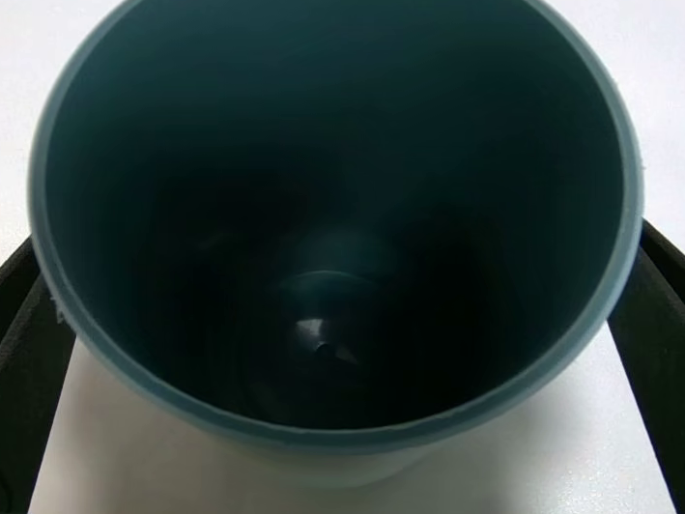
- Distance of point (637, 470) from the lens?
a: 3.7 in
b: 6.6 in
- b: 6.6 in
- Which one is closer to the lens, point (15, 403) or point (117, 433), in this image?
a: point (117, 433)
b: point (15, 403)
- b: point (15, 403)
- Estimate the camera's range to point (672, 444).
a: 16.7 in
b: 3.6 in
c: 1.7 in
d: 7.8 in
- b: 3.6 in
- How far away does point (11, 32) sit from the point where this was shot?
a: 8.9 in
b: 1.9 in
c: 4.2 in
d: 19.2 in
- a: 8.9 in
- How far off is point (87, 484) from whoever took this picture?
a: 21.5 in
b: 11.8 in
c: 6.4 in
d: 3.5 in
- c: 6.4 in
- How far from point (672, 444) is point (87, 484)?
a: 2.9 in
b: 5.5 in
- b: 5.5 in
- Checking: how far is point (88, 74) from my camera right now?
a: 3.2 in
b: 2.0 in
c: 5.0 in
d: 7.9 in
- a: 3.2 in
